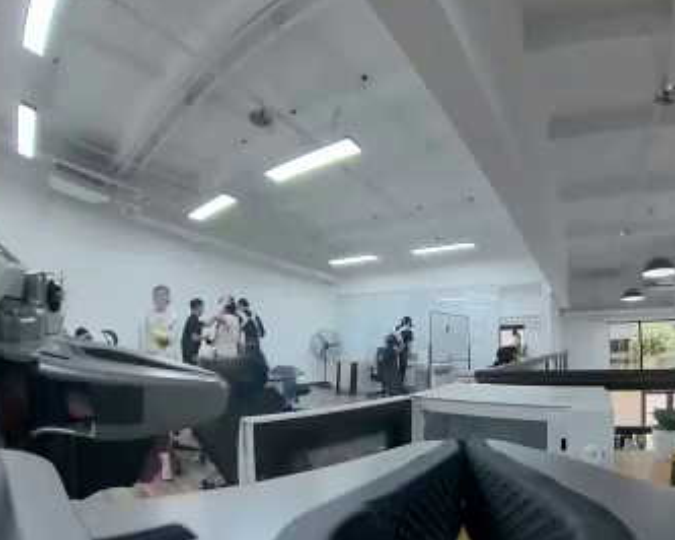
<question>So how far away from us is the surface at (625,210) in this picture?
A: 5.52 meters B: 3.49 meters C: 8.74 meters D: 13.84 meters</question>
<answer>B</answer>
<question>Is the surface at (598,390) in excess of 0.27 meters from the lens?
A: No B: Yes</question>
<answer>B</answer>
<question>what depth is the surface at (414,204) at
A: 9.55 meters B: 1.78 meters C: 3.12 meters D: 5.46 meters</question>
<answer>D</answer>
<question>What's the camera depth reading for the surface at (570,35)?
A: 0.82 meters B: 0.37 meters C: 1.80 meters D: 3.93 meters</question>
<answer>C</answer>
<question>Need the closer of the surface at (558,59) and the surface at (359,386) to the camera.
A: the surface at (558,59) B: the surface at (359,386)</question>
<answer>A</answer>
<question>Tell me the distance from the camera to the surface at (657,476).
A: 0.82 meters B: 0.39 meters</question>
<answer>B</answer>
